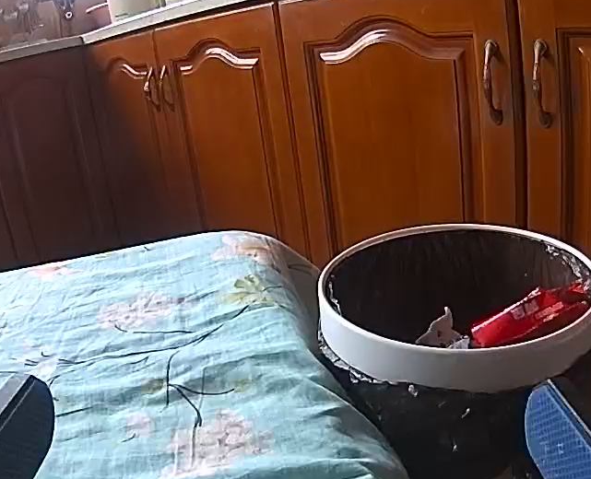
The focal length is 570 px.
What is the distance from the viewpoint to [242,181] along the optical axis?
1.224m

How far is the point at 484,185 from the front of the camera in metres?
0.790

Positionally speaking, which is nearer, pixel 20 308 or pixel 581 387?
pixel 581 387

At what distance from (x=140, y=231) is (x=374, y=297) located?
1.337m

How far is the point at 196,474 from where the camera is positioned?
27.0cm

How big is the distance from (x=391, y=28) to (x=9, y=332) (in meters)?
0.662

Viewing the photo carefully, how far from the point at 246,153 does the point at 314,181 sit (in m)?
0.198

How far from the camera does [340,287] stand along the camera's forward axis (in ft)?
1.400

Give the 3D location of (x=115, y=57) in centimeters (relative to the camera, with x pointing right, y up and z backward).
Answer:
(-49.9, 50.3, -147.0)

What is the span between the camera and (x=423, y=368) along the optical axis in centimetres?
30.8

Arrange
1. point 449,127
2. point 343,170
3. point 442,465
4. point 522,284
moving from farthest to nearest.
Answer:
point 343,170 > point 449,127 > point 522,284 > point 442,465

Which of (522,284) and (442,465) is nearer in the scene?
(442,465)

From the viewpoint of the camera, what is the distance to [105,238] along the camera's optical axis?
1.778 m

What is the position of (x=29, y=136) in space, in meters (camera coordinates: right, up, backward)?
(-0.792, 0.301, -1.549)

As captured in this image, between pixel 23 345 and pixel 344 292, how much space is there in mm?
267

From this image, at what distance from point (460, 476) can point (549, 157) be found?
51.9 centimetres

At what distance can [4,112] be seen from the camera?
1480 millimetres

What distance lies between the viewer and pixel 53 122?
5.202 ft

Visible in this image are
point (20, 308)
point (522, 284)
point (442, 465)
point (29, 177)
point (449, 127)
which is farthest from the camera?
point (29, 177)

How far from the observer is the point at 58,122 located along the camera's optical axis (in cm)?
159.9

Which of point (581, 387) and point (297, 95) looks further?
point (297, 95)

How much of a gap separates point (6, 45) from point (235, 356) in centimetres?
185.0

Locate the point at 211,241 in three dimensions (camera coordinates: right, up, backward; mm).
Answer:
(-88, -3, -594)
